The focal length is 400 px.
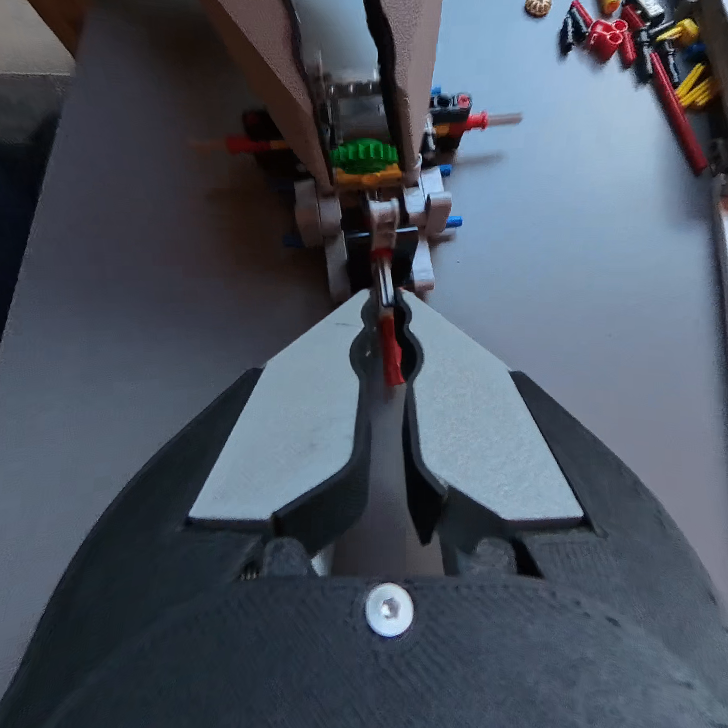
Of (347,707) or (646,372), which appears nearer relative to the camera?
(347,707)

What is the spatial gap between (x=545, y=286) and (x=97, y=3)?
251mm

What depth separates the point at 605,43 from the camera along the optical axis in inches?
6.73

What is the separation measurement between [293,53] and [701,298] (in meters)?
0.176

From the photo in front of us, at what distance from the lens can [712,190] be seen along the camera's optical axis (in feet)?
0.537

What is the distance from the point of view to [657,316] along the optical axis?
0.511ft

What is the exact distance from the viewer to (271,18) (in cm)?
10.0

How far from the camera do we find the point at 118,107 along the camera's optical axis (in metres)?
0.180

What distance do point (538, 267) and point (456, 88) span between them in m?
0.095

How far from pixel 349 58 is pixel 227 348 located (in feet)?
0.485

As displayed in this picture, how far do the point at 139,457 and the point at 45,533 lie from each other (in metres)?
0.037

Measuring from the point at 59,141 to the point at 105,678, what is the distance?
8.36 inches

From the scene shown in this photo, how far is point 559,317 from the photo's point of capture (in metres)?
0.157

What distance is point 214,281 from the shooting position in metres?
0.165

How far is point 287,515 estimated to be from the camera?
2.66 inches

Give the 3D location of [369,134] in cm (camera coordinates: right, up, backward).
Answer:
(0.2, 8.3, -13.8)

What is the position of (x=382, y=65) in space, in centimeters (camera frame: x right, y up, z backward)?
(0.6, 8.9, -11.3)

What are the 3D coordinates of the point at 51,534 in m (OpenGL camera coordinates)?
(-0.106, -0.057, -0.151)

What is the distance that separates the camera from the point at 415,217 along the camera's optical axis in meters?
0.147

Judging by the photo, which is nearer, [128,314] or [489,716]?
[489,716]
